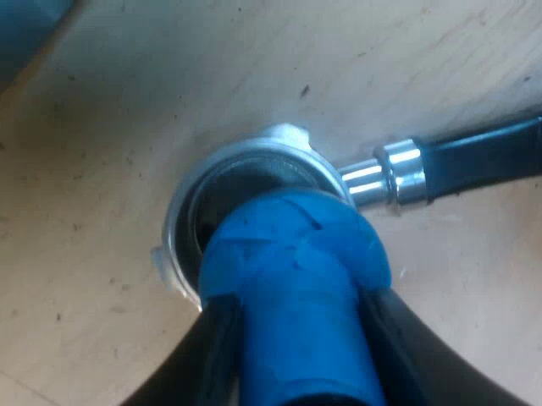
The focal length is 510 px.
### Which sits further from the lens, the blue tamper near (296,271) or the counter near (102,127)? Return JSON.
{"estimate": "counter"}

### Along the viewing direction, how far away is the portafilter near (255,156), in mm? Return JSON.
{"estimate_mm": 160}

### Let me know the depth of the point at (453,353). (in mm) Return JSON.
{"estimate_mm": 85}

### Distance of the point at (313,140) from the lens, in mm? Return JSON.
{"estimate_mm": 197}

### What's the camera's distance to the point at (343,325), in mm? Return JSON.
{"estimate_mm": 93}

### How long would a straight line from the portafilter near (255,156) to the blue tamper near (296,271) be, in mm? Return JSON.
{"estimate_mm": 61}

